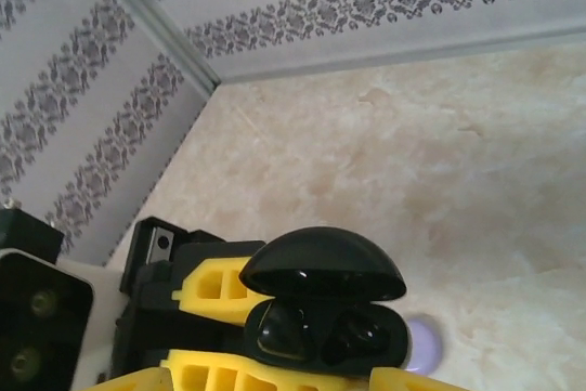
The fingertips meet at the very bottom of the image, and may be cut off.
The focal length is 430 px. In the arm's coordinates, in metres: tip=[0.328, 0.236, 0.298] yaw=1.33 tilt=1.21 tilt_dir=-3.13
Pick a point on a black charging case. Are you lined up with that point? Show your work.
Black charging case: at (328, 337)
Where the gripper would land if it went straight down: below the image
Gap right in the image ≈ 0.004 m
Gap up in the image ≈ 0.022 m
Image right, in the arm's axes = (cos(yaw), sin(yaw)) = (cos(1.33), sin(1.33)) = (0.238, 0.971)
Image up, in the arm's axes = (-sin(yaw), cos(yaw)) = (-0.971, 0.238)
Move = gap right × image right + gap up × image up = 0.004 × (0.238, 0.971) + 0.022 × (-0.971, 0.238) = (-0.020, 0.009) m
New position = tip + move = (0.328, 0.236) + (-0.020, 0.009) = (0.308, 0.245) m
Length of the move = √((-0.020)² + 0.009²) = 0.022 m
Lined up (within 0.02 m)? 0.022 ≥ 0.02, so no
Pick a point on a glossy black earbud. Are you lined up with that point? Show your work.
Glossy black earbud: at (285, 337)
Where the gripper would land if it went straight down: below the image
Gap right in the image ≈ -0.006 m
Gap up in the image ≈ 0.020 m
Image right, in the arm's axes = (cos(yaw), sin(yaw)) = (cos(1.33), sin(1.33)) = (0.238, 0.971)
Image up, in the arm's axes = (-sin(yaw), cos(yaw)) = (-0.971, 0.238)
Move = gap right × image right + gap up × image up = -0.006 × (0.238, 0.971) + 0.020 × (-0.971, 0.238) = (-0.021, -0.001) m
New position = tip + move = (0.328, 0.236) + (-0.021, -0.001) = (0.307, 0.235) m
Length of the move = √((-0.021)² + (-0.001)²) = 0.021 m
Lined up (within 0.02 m)? 0.021 ≥ 0.02, so no
